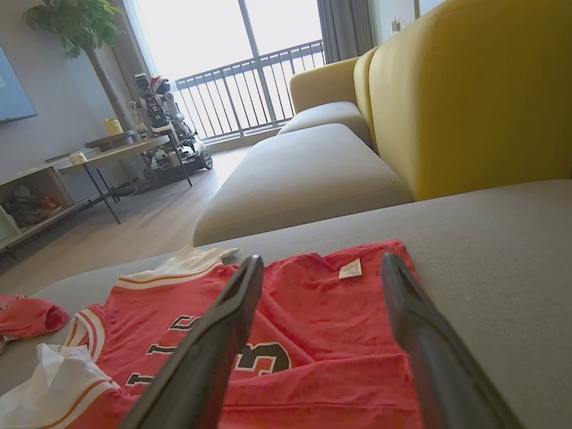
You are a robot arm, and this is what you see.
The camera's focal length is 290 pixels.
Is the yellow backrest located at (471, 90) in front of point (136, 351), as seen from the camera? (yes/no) No
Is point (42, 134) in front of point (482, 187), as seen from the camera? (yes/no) No
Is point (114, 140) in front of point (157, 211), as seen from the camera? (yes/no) No
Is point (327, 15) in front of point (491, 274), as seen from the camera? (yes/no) No
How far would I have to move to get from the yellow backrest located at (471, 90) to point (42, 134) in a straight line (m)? 3.21 m
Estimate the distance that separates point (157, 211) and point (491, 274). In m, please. 2.31 m
